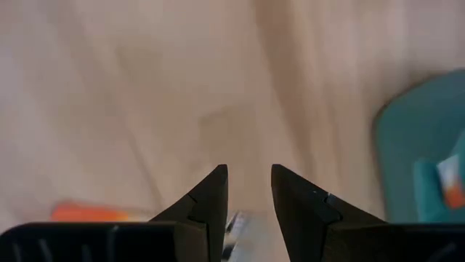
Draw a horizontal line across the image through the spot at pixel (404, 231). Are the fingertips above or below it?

above

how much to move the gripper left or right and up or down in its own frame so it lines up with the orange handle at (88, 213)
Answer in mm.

115 millimeters left, then 60 millimeters down

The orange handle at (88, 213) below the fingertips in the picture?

yes

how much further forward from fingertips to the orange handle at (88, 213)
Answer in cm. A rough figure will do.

4 centimeters

